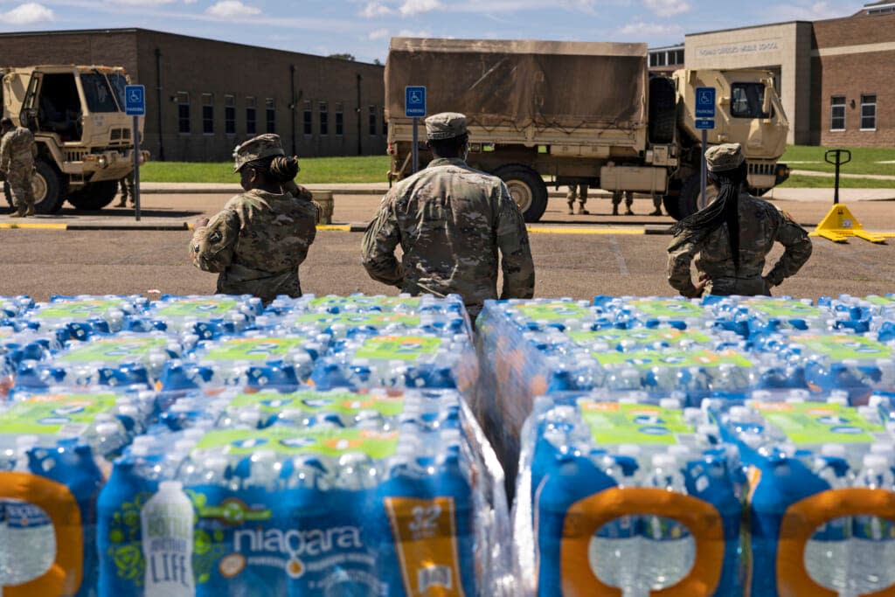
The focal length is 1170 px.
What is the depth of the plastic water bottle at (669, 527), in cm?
214.6
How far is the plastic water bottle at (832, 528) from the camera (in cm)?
216.8
